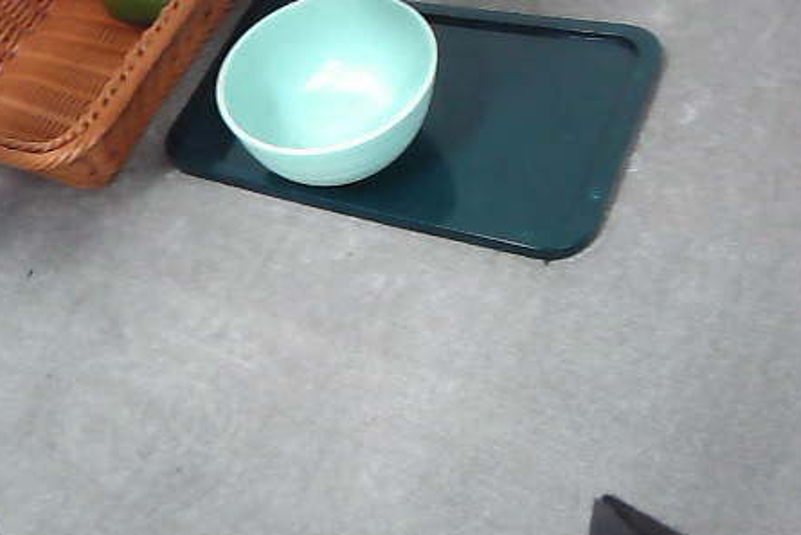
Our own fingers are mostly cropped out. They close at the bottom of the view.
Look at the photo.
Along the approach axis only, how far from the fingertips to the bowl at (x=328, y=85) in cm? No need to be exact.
41 cm

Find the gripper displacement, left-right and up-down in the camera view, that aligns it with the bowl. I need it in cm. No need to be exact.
right 2 cm, up 3 cm

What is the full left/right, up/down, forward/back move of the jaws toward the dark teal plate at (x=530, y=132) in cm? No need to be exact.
right 13 cm, up 1 cm, forward 36 cm

